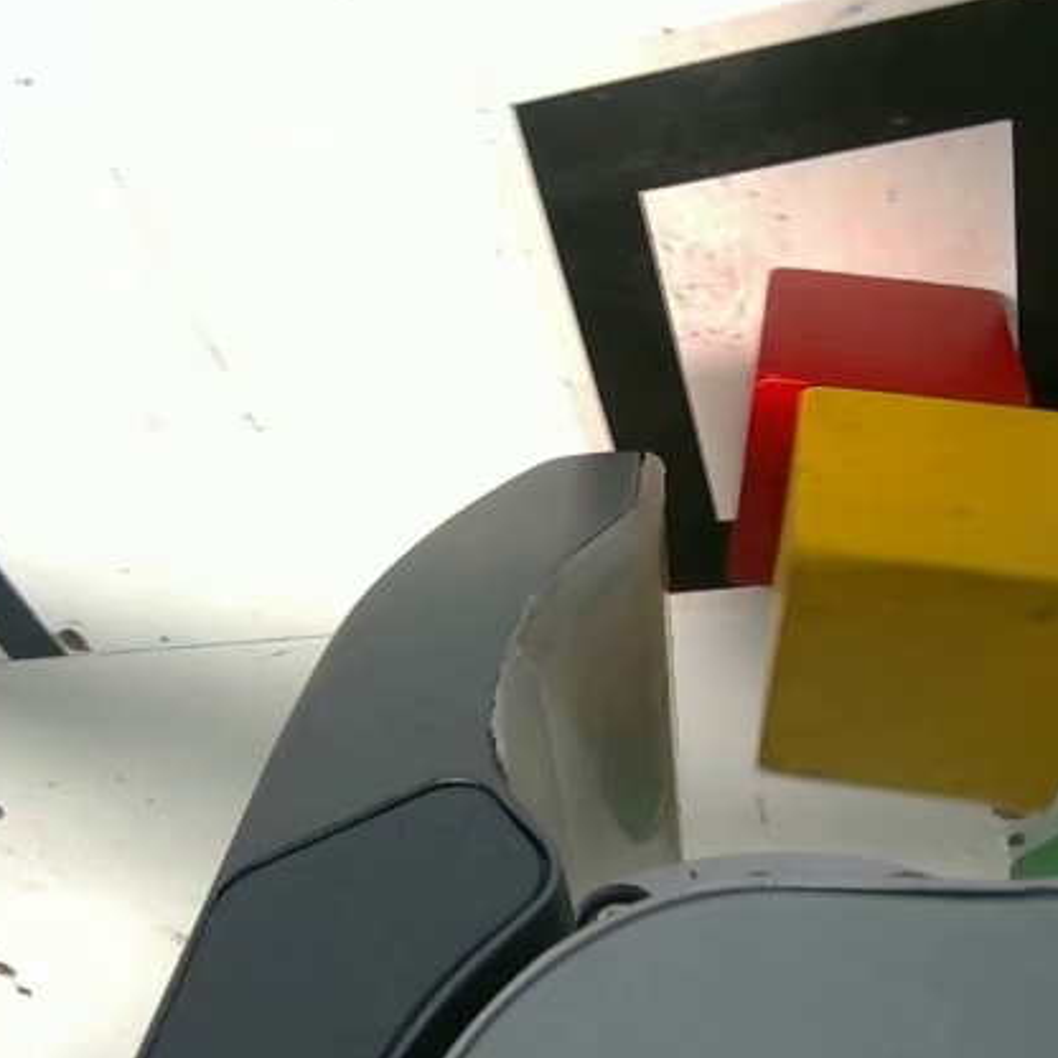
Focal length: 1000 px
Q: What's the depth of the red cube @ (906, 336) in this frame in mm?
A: around 157 mm
